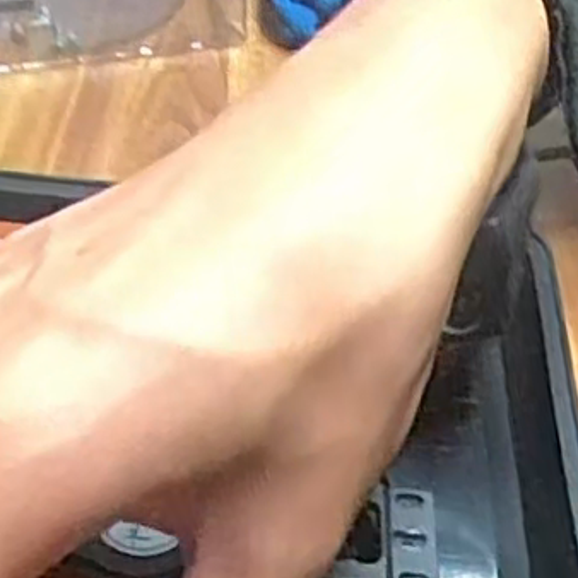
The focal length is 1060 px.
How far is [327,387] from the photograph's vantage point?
0.173 meters

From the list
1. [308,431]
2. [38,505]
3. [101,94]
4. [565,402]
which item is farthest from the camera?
[101,94]

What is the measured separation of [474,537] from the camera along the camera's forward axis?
0.926ft

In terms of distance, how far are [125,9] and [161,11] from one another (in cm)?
1.8

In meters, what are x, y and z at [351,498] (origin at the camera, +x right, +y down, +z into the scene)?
(0.011, 0.036, 0.183)

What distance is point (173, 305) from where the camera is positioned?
16.6 cm

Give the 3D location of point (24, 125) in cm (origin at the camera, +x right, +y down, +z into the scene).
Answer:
(-11.5, -7.1, 45.8)

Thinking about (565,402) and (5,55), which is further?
(5,55)

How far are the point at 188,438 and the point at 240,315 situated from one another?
0.068 ft

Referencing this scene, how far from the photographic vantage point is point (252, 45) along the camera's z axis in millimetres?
518

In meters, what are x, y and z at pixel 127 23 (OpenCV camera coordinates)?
(-0.084, -0.137, 0.543)

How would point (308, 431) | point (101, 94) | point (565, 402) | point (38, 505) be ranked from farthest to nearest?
point (101, 94) → point (565, 402) → point (308, 431) → point (38, 505)

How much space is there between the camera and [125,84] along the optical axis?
0.484 meters

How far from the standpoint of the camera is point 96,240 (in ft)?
0.589

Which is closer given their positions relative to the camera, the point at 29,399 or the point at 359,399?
the point at 29,399

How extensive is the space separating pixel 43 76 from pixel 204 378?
354 mm

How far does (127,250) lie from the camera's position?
0.173 meters

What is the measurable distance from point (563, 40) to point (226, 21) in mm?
333

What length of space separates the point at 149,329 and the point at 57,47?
37.7 centimetres

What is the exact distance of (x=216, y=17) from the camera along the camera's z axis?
1.775 ft

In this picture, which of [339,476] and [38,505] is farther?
[339,476]

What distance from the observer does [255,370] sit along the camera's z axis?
0.165 metres

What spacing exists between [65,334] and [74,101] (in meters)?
0.331
